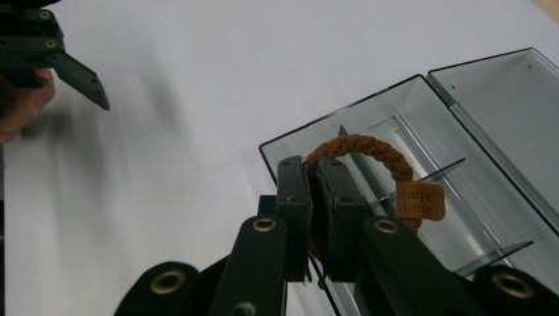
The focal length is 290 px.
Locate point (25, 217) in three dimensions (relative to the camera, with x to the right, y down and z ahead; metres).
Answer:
(-0.214, 0.051, 0.241)

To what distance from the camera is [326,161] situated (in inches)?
3.55

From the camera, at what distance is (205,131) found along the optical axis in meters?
0.254

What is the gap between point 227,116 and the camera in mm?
257

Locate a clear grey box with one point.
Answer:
(422, 132)

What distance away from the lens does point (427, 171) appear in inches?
8.35

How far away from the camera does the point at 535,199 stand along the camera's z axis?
0.160 m

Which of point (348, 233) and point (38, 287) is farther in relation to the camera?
point (38, 287)

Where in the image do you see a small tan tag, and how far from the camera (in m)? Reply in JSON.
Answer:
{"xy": [422, 200], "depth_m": 0.086}

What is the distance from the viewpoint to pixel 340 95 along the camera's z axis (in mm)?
250

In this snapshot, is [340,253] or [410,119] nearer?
[340,253]

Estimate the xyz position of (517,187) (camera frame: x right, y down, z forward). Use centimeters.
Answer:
(14.0, 1.8, 16.7)

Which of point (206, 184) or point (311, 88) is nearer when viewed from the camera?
point (206, 184)

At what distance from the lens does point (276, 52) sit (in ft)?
0.920

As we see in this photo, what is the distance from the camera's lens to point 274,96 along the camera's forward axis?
0.259m

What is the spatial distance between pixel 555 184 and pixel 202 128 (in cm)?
26.9

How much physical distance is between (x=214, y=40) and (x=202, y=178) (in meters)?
0.153

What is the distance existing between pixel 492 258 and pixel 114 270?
262 mm

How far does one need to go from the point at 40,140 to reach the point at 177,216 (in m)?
0.169
